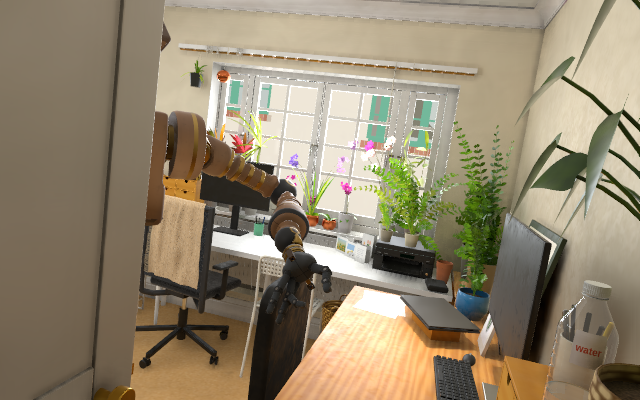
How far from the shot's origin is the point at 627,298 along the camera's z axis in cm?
109.5

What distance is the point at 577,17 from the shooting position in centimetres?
205.8

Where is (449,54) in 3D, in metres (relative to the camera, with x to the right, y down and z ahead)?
(0.877, -0.985, 2.992)

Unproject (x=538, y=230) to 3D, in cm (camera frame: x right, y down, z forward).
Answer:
(99.3, 13.9, 200.9)

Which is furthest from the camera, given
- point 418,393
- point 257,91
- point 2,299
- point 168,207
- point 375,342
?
point 257,91

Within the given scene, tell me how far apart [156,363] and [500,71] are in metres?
2.898

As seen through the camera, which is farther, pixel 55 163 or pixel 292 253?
pixel 292 253

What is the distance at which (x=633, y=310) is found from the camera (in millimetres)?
1054

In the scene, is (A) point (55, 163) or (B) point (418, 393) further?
(B) point (418, 393)

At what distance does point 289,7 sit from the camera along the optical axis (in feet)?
10.633

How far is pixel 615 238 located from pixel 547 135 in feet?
3.850

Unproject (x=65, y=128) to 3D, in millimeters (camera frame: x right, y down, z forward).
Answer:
(-351, -99, 609)

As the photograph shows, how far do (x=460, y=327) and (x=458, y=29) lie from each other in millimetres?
2063

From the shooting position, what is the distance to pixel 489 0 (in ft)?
8.976

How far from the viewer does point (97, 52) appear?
0.641m

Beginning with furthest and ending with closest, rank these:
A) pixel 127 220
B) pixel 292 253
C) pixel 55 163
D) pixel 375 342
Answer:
pixel 375 342
pixel 292 253
pixel 127 220
pixel 55 163

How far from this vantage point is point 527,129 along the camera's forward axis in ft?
9.348

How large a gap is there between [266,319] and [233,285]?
1659mm

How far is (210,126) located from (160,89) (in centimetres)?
51.5

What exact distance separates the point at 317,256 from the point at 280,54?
1505mm

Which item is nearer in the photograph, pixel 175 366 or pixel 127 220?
pixel 127 220

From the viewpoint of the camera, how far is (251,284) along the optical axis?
349.8 cm

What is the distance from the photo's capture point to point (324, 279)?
1.057m
